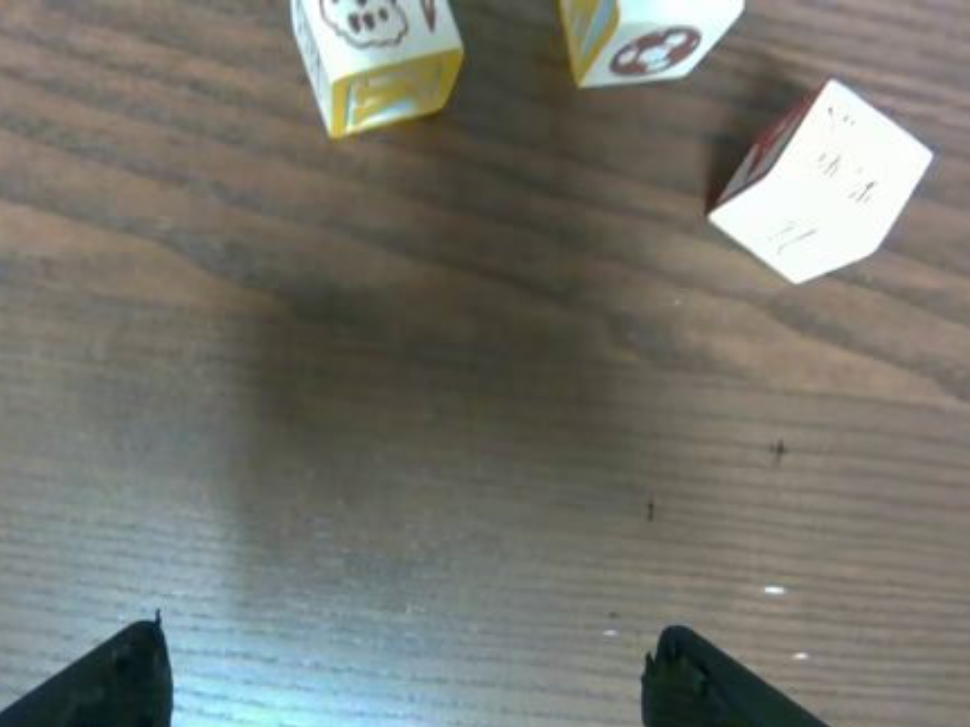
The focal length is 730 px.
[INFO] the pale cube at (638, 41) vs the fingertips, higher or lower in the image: Higher.
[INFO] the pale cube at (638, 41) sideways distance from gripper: Right by 0.054 m.
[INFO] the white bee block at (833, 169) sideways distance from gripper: Right by 0.096 m.
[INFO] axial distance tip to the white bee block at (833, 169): 0.099 m.
